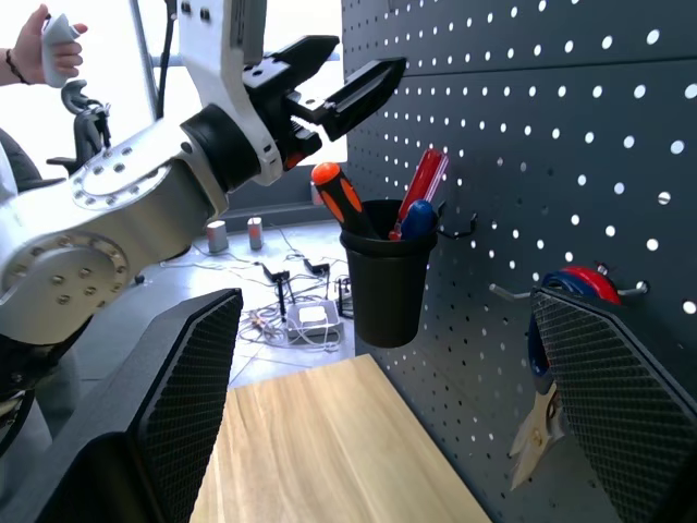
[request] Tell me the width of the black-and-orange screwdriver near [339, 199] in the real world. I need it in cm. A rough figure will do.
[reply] about 2cm
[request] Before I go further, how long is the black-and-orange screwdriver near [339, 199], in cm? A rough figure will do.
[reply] about 6cm
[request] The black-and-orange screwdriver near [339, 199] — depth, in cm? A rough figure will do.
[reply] about 31cm
